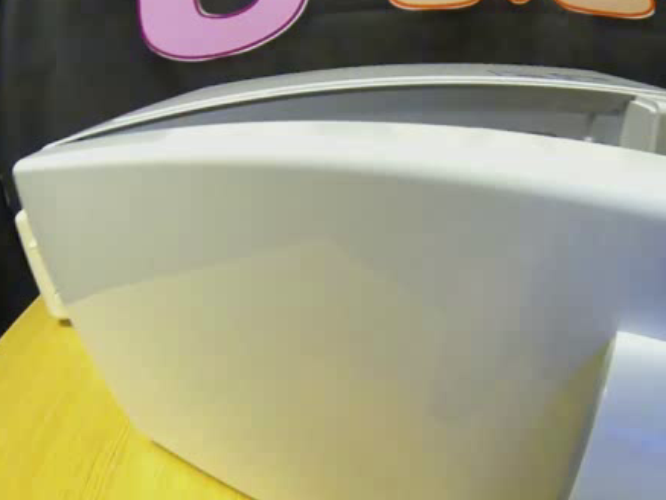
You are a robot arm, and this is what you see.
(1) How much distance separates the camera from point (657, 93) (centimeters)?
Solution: Somewhere near 21.4cm.
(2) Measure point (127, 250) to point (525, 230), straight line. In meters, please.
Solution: Somewhere around 0.151m.
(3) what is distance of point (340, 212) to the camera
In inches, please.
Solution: Close to 4.3in.
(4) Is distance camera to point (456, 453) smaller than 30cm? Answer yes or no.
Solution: yes
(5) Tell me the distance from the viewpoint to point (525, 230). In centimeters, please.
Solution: I'd estimate 8.4cm.
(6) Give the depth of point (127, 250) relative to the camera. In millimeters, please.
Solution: About 181mm from the camera.
